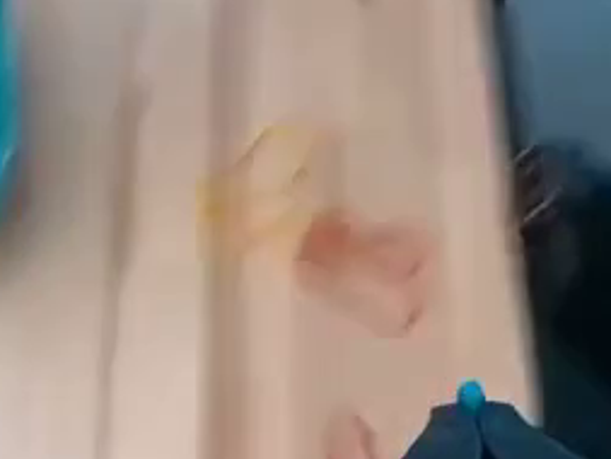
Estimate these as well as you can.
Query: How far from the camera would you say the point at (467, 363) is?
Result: 16.9 inches
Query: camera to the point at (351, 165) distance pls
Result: 18.5 inches
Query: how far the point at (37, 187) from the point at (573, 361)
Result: 12.3 inches
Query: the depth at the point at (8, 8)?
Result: 16.2 inches
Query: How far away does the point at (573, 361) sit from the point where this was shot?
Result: 17.8 inches
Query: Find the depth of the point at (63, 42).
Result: 18.1 inches
